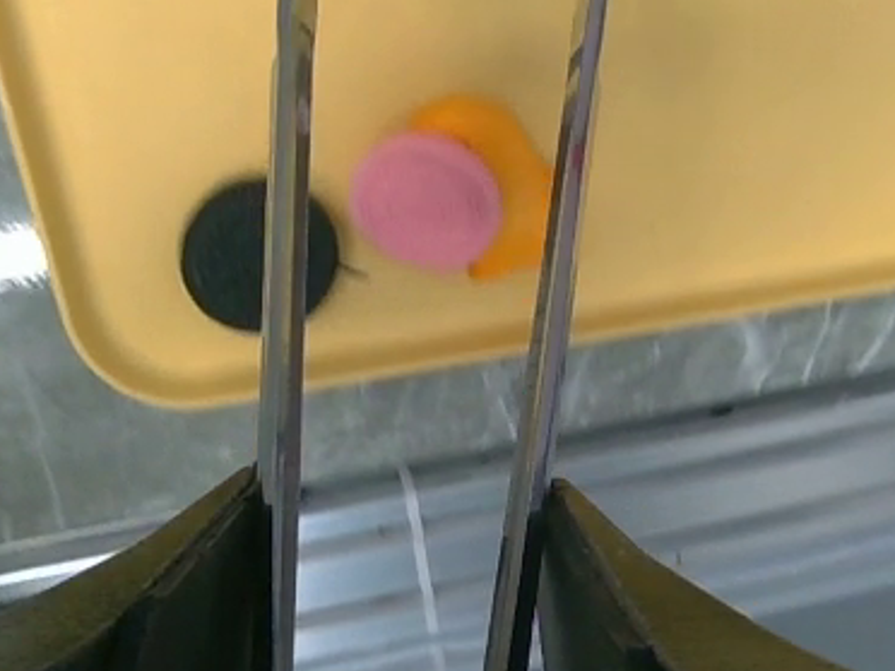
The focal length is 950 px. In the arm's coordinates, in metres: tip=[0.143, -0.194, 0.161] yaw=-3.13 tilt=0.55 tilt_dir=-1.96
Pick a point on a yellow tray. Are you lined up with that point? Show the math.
Yellow tray: pixel (826, 20)
Spot straight below the gripper: (312, 266)
Gap right in the image ~ 0.160 m
Gap up in the image ~ 0.070 m
Image right, in the arm's axes = (cos(yaw), sin(yaw)) = (cos(-3.13), sin(-3.13)) = (-1.000, -0.012)
Image up, in the arm's axes = (-sin(yaw), cos(yaw)) = (0.012, -1.000)
Move = gap right * image right + gap up * image up = 0.160 * (-1.000, -0.012) + 0.070 * (0.012, -1.000) = (-0.159, -0.072) m
Goal = tip + move = (0.143, -0.194) + (-0.159, -0.072) = (-0.016, -0.266) m
Distance to move = sqrt((-0.159)**2 + (-0.072)**2) = 0.175 m
Lined up (within 0.02 m)? 0.175 >= 0.02, so no
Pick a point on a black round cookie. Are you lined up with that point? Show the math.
Black round cookie: pixel (222, 241)
Spot straight below the gripper: (312, 266)
Gap right in the image ~ -0.026 m
Gap up in the image ~ 0.009 m
Image right, in the arm's axes = (cos(yaw), sin(yaw)) = (cos(-3.13), sin(-3.13)) = (-1.000, -0.012)
Image up, in the arm's axes = (-sin(yaw), cos(yaw)) = (0.012, -1.000)
Move = gap right * image right + gap up * image up = -0.026 * (-1.000, -0.012) + 0.009 * (0.012, -1.000) = (0.026, -0.009) m
Goal = tip + move = (0.143, -0.194) + (0.026, -0.009) = (0.169, -0.203) m
Distance to move = sqrt(0.026**2 + (-0.009)**2) = 0.028 m
Lined up (within 0.02 m)? 0.028 >= 0.02, so no
